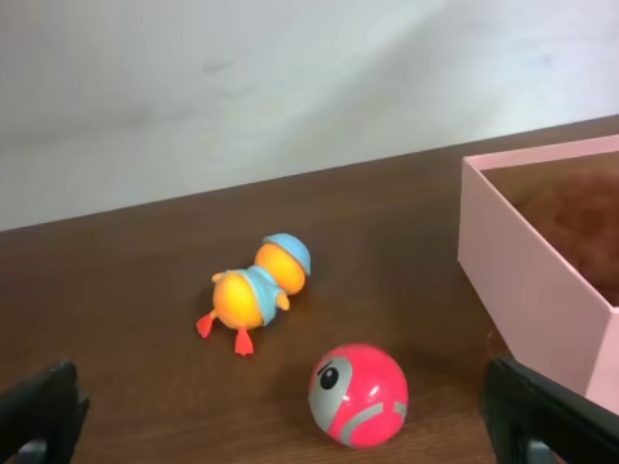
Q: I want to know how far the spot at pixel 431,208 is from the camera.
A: ~488mm
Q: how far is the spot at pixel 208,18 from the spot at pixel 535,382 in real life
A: ~552mm
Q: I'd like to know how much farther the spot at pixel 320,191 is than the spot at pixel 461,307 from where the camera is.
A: ~222mm
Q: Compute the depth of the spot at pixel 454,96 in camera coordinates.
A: ~603mm
